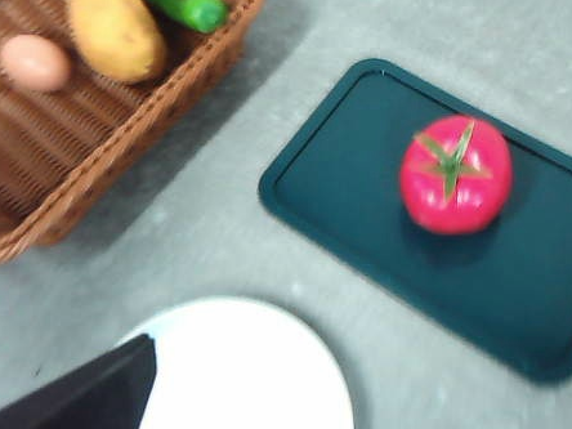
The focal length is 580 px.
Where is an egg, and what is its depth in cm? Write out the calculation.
Pixel: (35, 62)
Edge pixels: (28, 88), (39, 36)
Apparent size = sqrt((39 - 28)**2 + (88 - 36)**2) = 53 px
Actual size ~ 4.1 cm
Distance from the camera = focal length * actual size / apparent size = 580 * 4.1 / 53 = 44.9 cm
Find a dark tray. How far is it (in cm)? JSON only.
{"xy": [553, 277], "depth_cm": 40.5}
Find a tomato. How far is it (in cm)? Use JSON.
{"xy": [455, 174], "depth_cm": 37.1}
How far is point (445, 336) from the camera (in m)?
0.40
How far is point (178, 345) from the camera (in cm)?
40.3
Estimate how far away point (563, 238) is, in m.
0.42
